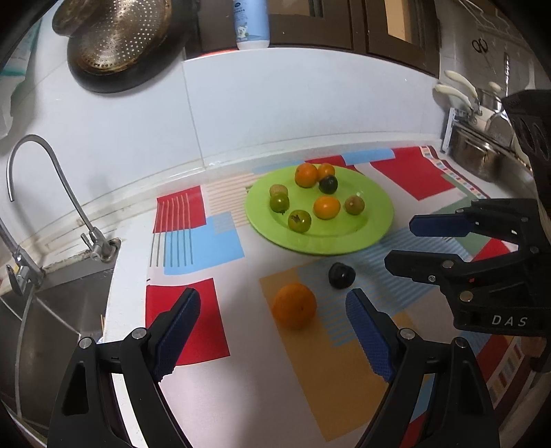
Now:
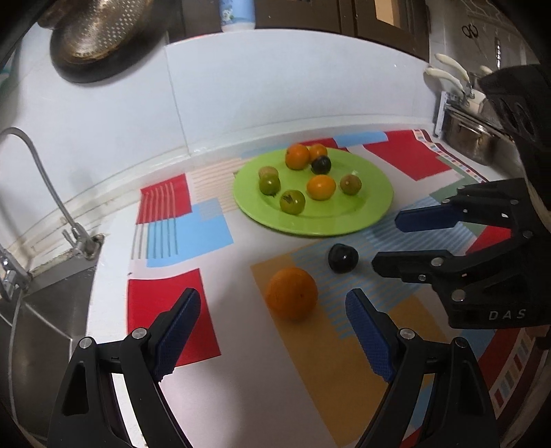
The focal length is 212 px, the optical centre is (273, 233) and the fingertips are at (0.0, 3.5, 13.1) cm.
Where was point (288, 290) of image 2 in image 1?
[291, 303]
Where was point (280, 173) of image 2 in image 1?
[290, 191]
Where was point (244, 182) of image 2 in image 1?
[255, 198]
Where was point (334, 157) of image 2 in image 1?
[341, 177]
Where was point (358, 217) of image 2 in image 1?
[359, 237]
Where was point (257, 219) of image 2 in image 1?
[266, 235]
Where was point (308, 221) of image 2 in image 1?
[313, 239]
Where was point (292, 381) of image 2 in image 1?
[290, 381]
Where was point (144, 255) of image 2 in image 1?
[162, 263]
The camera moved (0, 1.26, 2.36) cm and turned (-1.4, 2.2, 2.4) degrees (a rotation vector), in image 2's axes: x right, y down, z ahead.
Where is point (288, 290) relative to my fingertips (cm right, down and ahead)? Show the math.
Match in image 1: (291, 303)
Lens distortion: small
Without the rotation = (291, 303) rotated by (1.4, -2.2, -2.4) degrees = (285, 296)
Parallax in y = 296 - 290 = 6 px, too small to triangulate
Depth ~ 14.4 cm
Right of the camera = (x - centre x) * depth / focal length = (288 - 273) * 14.4 / 212 = 1.0 cm
Down from the camera = (y - centre y) * depth / focal length = (290 - 233) * 14.4 / 212 = 3.9 cm
Offset = (right, down, depth) - fingertips = (1.0, 3.9, 14.4) - (0.0, 3.5, 13.1) = (1.0, 0.4, 1.3) cm
Between the fingers? maybe
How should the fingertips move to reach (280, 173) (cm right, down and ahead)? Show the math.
Match in image 1: (290, 191)
Lens distortion: too large to triangulate
Depth ~ 31.1 cm
Right of the camera ~ 1.2 cm
Down from the camera ~ -9.1 cm
Offset = (right, down, depth) - fingertips = (1.2, -9.1, 31.1) - (0.0, 3.5, 13.1) = (1.2, -12.6, 18.0) cm
Between the fingers? no
